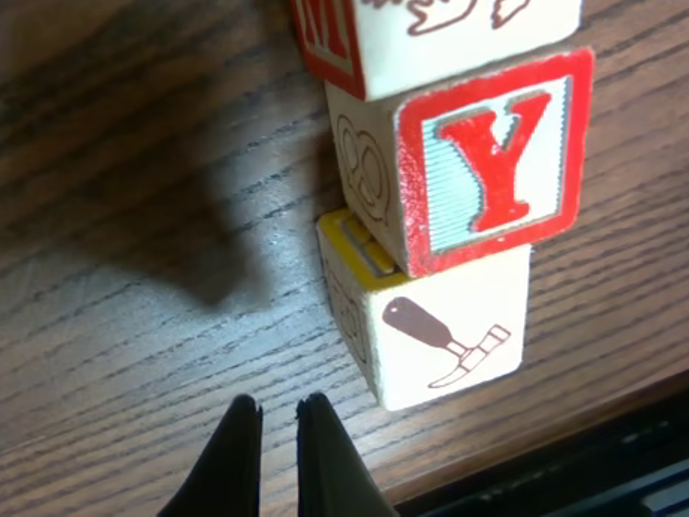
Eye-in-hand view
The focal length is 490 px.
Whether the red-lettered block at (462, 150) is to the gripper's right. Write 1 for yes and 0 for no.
1

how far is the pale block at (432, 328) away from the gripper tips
Around 0.036 meters

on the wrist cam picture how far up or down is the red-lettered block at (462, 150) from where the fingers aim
Up 0.055 meters

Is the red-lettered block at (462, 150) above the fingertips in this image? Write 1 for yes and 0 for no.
1

